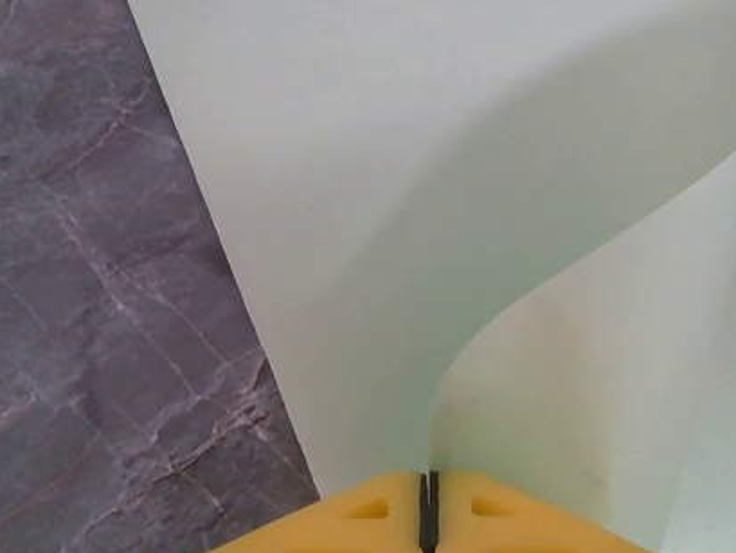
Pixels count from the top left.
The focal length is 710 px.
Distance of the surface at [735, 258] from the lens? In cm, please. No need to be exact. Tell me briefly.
It's about 11 centimetres away.

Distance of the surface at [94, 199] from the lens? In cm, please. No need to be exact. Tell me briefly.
It's about 11 centimetres away.

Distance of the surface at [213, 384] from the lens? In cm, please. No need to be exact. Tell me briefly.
It's about 11 centimetres away.

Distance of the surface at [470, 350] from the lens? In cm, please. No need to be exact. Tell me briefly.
It's about 11 centimetres away.

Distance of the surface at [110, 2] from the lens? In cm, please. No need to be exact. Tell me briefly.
It's about 11 centimetres away.

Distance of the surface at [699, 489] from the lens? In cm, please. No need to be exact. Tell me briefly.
It's about 11 centimetres away.

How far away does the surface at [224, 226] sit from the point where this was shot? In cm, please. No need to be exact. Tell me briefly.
11 centimetres from the camera.

